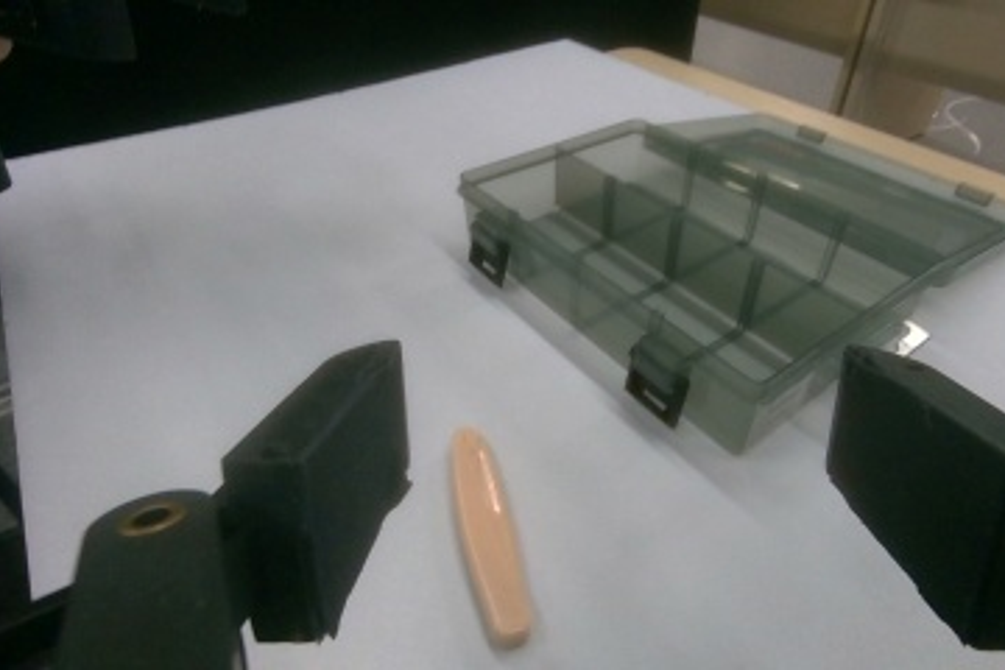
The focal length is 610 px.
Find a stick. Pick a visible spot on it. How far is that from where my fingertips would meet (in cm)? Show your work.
Where the fingertips would meet: pixel (610, 370), depth: about 11.2 cm
Stick: pixel (489, 534), depth: about 20.1 cm
Forward = object depth - fingertip depth = 20.1 - 11.2 = 8.9 cm
Right of the fingertips: about -3.3 cm
Down from the fingertips: about 6.0 cm
Straight-line distance = sqrt(forward^2 + right^2 + down^2) = sqrt(8.9^2 + (-3.3)^2 + 6.0^2) = 11.2 cm
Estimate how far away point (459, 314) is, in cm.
29.5
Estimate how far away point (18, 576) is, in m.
0.204
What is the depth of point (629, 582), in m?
0.194
